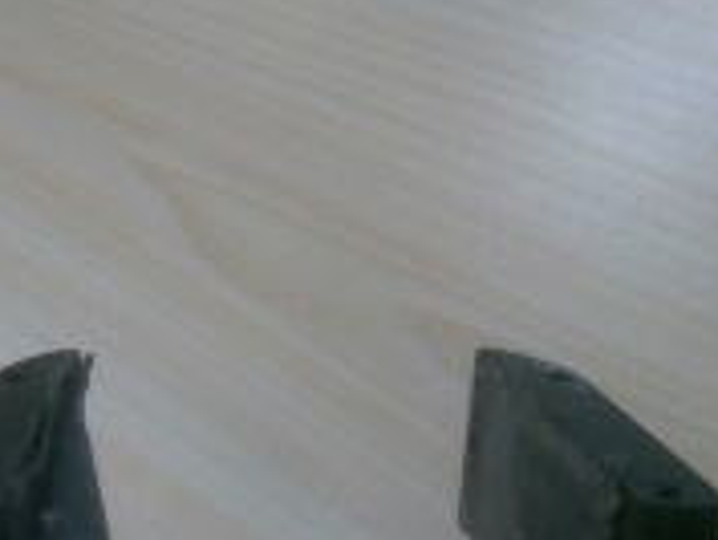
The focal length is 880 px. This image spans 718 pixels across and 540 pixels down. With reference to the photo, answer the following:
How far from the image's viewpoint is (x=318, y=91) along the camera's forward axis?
26.0 centimetres

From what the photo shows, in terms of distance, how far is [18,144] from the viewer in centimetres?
23.6

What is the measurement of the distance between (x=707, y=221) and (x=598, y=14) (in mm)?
88

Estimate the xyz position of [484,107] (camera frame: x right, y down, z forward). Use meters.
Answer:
(0.033, -0.044, 0.260)

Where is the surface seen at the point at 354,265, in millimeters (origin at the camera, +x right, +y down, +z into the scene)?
(-2, -1, 218)

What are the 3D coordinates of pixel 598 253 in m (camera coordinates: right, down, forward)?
(0.056, -0.003, 0.227)

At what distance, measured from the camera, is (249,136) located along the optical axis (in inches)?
9.68

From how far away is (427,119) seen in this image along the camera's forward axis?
0.255 m

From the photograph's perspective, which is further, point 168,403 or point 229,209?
point 229,209

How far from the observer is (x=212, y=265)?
8.43 inches

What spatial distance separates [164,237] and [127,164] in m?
0.029

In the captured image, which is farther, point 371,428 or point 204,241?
point 204,241

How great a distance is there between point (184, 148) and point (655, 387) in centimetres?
13.1

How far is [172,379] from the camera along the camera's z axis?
191 millimetres

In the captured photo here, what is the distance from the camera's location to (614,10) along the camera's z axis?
29.5cm

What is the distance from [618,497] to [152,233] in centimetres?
16.3

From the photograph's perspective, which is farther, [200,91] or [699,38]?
[699,38]

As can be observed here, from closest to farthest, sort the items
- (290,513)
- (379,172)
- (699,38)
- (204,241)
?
(290,513) < (204,241) < (379,172) < (699,38)

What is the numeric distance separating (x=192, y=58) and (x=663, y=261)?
14.2 centimetres

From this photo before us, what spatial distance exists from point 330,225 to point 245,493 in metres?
0.077

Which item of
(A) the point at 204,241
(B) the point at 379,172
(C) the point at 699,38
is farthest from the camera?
(C) the point at 699,38

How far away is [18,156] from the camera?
233 mm

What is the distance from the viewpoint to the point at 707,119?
264 millimetres
